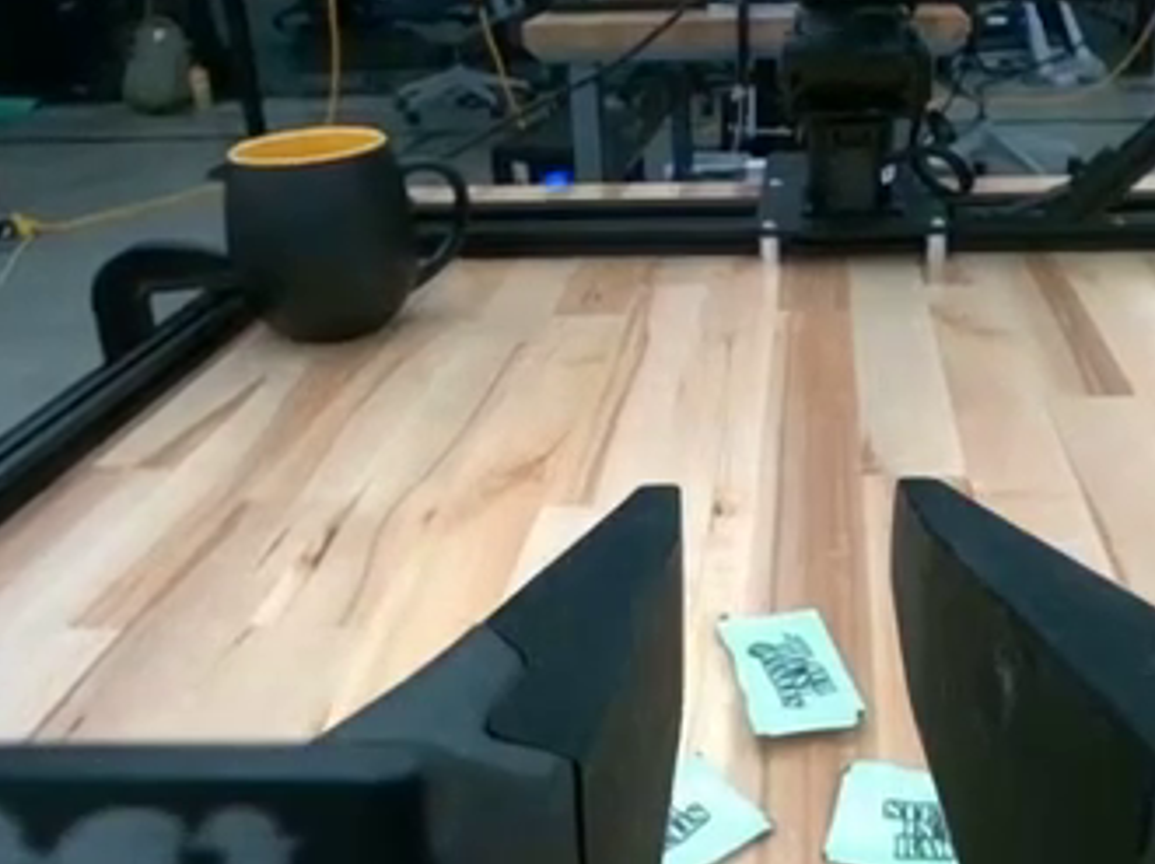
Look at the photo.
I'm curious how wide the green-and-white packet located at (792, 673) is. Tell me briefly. Roughly 34 mm.
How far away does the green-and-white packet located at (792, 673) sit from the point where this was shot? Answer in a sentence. I'd say 361 mm.
